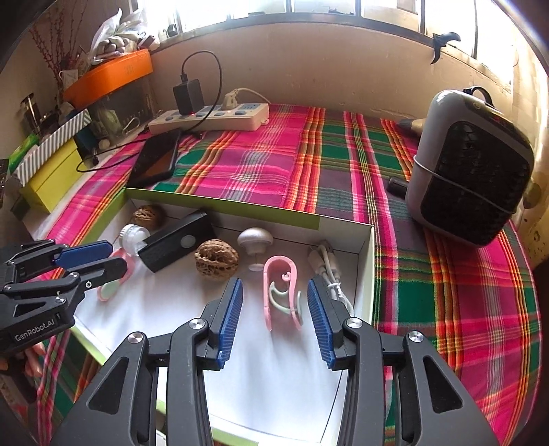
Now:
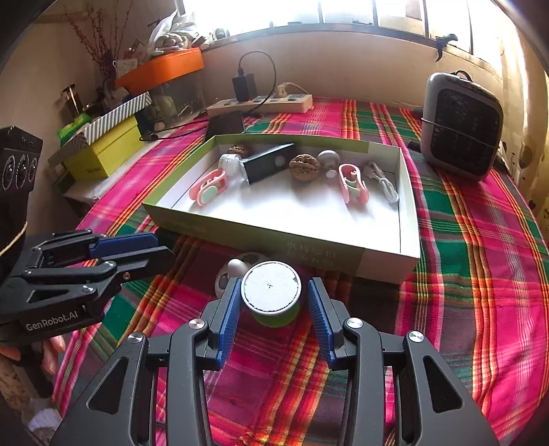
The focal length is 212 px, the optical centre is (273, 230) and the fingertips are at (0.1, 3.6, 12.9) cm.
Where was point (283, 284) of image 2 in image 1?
out of view
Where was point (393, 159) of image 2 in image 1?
[359, 239]
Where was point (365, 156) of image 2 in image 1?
[314, 234]
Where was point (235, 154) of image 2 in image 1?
[138, 226]
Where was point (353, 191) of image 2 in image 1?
[279, 314]
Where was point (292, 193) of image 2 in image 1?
[200, 297]
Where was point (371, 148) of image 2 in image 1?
[323, 222]
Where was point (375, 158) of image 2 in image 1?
[329, 237]
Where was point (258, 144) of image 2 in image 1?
[172, 205]
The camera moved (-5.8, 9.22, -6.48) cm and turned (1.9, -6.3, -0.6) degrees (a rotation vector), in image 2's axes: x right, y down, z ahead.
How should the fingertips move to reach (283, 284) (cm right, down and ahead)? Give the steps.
Match in image 1: out of view, so can't triangulate
Depth: about 11.6 cm
Right of the camera = (x - centre x) * depth / focal length = (283 - 273) * 11.6 / 212 = 0.5 cm
Down from the camera = (y - centre y) * depth / focal length = (284 - 230) * 11.6 / 212 = 3.0 cm
From the fingertips = (right, down, depth) - fingertips = (0.5, 3.0, 11.6) - (0.1, 3.6, 12.9) = (0.4, -0.6, -1.3) cm
Would closing now pinch that exact spot? yes
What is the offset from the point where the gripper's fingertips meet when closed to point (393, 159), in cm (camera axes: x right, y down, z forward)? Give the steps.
Match in image 1: (359, 239)
Lens distortion: too large to triangulate
Depth: about 20.1 cm
Right of the camera: about 13.6 cm
Down from the camera: about -8.0 cm
From the fingertips = (right, down, depth) - fingertips = (13.6, -8.0, 20.1) - (0.1, 3.6, 12.9) = (13.5, -11.6, 7.2) cm
Would closing now pinch that exact spot? no
